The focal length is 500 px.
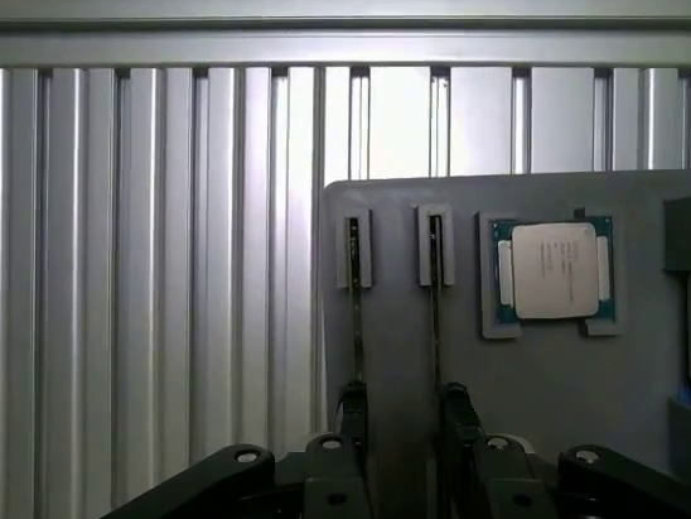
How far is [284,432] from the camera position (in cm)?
25.2

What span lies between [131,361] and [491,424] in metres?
0.182

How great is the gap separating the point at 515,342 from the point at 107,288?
0.205 meters

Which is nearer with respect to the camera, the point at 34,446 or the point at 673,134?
the point at 673,134

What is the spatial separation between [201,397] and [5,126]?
17.4cm

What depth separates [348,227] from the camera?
0.215 metres

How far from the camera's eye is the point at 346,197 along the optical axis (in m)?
0.237

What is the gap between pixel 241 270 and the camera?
25.3 centimetres

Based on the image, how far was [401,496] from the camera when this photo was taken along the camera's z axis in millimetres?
234

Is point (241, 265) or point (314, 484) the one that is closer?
point (314, 484)

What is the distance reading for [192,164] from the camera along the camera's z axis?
0.841 ft

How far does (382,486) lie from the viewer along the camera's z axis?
0.770 ft

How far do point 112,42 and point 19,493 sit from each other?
0.238 metres

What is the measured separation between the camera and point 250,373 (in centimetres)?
25.3

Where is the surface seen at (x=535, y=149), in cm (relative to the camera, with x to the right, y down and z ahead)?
(9.3, -5.4, 23.9)

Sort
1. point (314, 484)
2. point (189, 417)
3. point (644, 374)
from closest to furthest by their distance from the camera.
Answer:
point (314, 484), point (644, 374), point (189, 417)

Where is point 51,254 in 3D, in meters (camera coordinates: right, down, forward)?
(-0.153, -0.003, 0.260)

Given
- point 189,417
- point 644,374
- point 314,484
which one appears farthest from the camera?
point 189,417

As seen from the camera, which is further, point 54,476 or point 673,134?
point 54,476

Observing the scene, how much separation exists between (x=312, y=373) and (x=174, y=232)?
0.328ft

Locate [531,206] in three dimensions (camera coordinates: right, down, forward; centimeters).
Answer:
(8.7, -2.5, 23.0)

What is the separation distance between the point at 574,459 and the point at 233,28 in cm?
24.6

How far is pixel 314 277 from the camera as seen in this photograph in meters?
0.250
